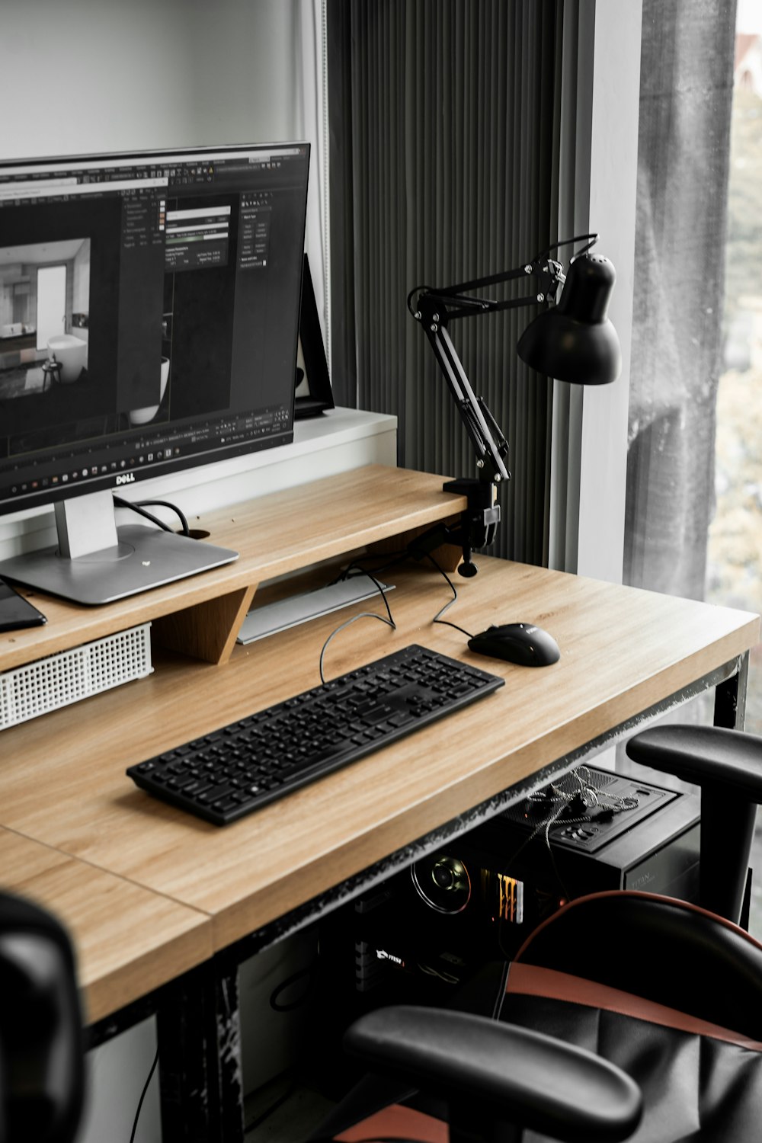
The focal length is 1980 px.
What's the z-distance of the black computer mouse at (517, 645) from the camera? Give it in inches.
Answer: around 92.6 inches
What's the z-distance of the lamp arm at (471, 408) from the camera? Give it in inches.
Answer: around 103.4 inches
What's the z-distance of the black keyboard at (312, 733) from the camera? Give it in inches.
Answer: around 84.3 inches
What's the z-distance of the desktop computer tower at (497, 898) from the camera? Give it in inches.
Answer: around 99.5 inches
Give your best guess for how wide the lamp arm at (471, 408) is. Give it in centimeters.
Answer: around 3.5 centimeters
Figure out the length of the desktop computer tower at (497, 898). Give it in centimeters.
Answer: around 54.2 centimeters
